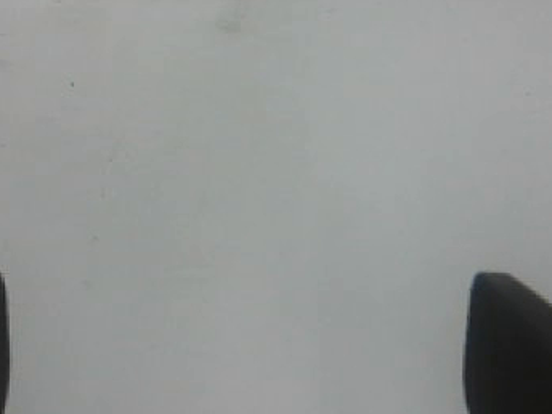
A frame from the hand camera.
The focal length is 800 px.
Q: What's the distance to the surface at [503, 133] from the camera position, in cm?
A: about 44.8 centimeters
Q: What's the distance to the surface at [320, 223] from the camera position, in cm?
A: about 40.8 centimeters
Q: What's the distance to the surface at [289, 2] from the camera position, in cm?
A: about 49.9 centimeters
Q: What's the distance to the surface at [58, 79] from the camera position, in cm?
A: about 45.1 centimeters
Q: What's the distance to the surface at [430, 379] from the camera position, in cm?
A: about 36.7 centimeters
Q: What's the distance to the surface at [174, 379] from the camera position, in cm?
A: about 35.9 centimeters
